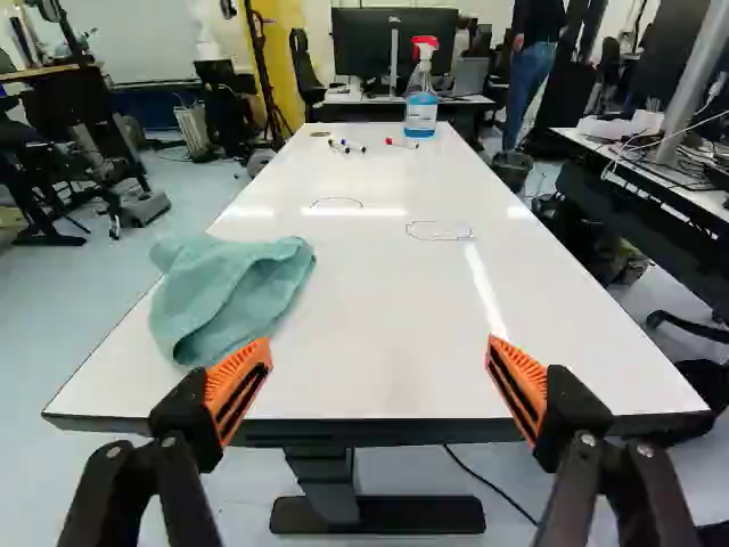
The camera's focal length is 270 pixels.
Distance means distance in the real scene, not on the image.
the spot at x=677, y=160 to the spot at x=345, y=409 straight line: 1046 mm.
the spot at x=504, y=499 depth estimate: 786 mm.
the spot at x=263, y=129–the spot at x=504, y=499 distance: 4494 mm.
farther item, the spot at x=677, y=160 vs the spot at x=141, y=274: The spot at x=141, y=274.
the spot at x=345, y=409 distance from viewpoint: 229 mm.
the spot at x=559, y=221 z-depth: 1329 mm.
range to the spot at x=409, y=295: 338 mm.
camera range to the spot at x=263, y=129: 3754 mm.
